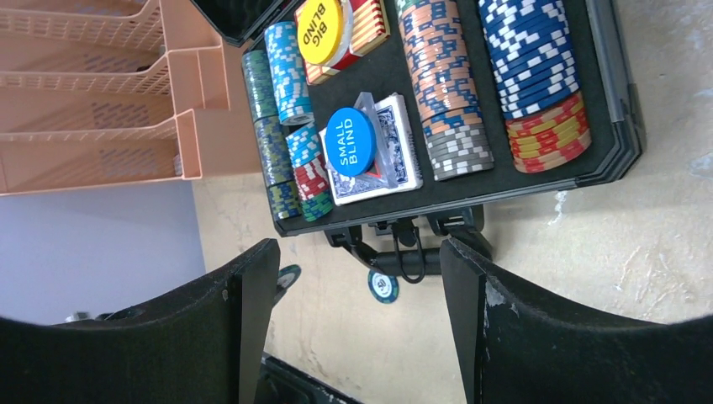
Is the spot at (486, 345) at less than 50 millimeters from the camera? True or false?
False.

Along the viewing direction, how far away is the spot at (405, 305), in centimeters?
35.3 centimeters.

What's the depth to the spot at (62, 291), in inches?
24.0 inches.

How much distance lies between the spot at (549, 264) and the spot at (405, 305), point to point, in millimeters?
146 millimeters.

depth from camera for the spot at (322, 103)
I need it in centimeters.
31.6 centimeters.

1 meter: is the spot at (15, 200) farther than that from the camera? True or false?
False.

